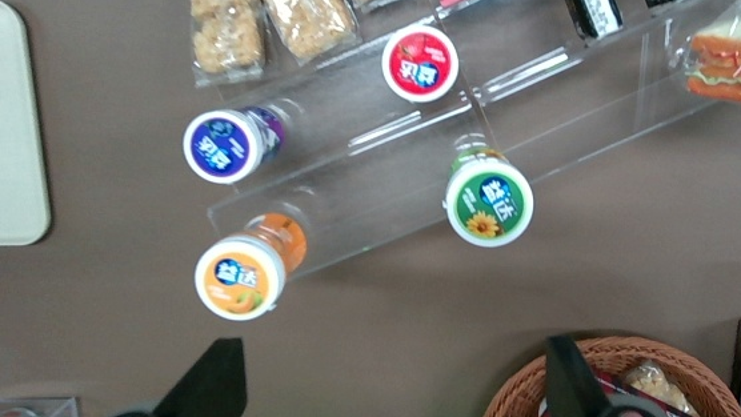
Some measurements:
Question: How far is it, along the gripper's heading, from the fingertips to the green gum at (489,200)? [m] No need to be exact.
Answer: That'd be 0.17 metres.

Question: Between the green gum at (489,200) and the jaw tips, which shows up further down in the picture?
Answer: The jaw tips are further down in the picture.

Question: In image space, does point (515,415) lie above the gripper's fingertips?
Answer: No.

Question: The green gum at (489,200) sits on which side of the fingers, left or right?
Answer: Easy: right.

